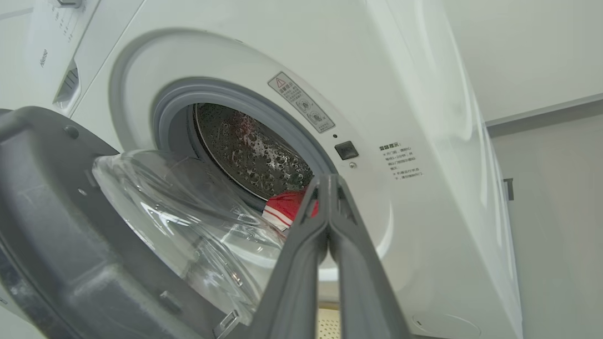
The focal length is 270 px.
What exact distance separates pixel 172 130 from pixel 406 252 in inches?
15.76

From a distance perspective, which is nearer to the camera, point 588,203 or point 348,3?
point 348,3

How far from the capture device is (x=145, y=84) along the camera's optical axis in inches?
15.79

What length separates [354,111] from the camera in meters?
0.273

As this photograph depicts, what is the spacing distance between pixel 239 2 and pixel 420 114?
0.626 ft

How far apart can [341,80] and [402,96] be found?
58 millimetres

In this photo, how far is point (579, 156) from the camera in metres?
0.648

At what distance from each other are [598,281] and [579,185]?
25.7 centimetres

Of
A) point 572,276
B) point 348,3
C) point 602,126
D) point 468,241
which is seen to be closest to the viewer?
point 348,3

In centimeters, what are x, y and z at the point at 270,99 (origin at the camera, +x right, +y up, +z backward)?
(-3.5, 7.8, -31.7)

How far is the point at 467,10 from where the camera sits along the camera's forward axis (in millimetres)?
680

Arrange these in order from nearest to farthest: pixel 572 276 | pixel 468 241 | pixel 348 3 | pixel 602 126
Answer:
pixel 348 3 → pixel 468 241 → pixel 572 276 → pixel 602 126

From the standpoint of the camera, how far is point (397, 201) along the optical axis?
1.039ft

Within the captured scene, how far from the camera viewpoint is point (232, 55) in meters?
0.306

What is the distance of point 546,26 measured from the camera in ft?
2.054

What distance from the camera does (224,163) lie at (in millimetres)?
566

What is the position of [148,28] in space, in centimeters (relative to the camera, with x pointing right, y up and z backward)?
(-17.2, 15.9, -32.5)

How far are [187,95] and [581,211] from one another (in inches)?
31.20

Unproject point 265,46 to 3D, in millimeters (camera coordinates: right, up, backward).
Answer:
(-34, 118, -271)

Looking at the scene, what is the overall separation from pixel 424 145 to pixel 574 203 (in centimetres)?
58.8

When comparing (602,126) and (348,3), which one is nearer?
(348,3)

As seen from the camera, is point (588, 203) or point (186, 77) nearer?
point (186, 77)

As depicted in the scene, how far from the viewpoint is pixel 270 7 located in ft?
0.811
